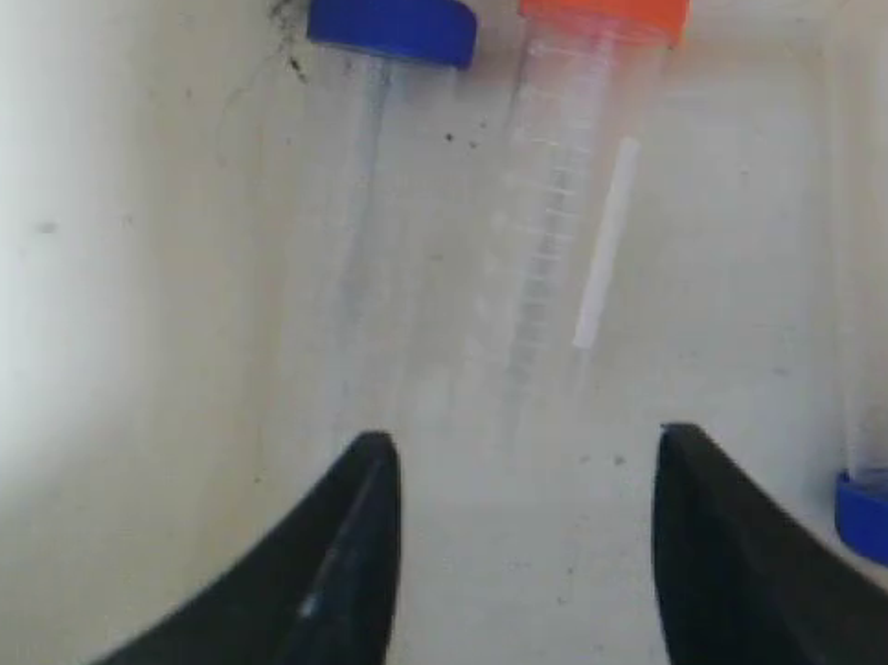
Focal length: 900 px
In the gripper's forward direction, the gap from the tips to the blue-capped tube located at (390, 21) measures 8.8 cm.
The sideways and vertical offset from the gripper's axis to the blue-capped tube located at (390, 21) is 2.6 cm left and 5.2 cm up.
